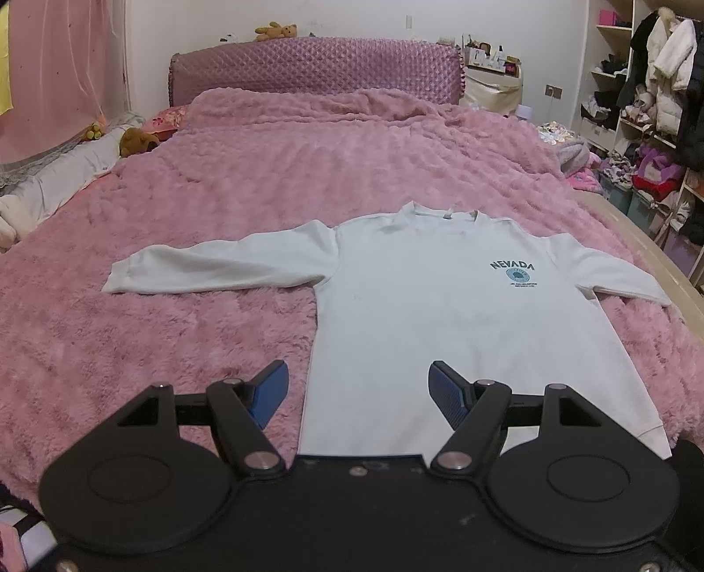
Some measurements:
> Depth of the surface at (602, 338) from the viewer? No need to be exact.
410 mm
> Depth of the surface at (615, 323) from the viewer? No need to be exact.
438 mm
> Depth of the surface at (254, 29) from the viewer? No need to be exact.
1688 mm
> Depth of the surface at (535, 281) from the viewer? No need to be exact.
534 mm
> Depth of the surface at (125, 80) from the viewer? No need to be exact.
1206 mm
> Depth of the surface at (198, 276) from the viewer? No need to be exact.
524 mm
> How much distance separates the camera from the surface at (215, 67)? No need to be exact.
1656 mm
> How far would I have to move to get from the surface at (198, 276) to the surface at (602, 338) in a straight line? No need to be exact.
677 mm
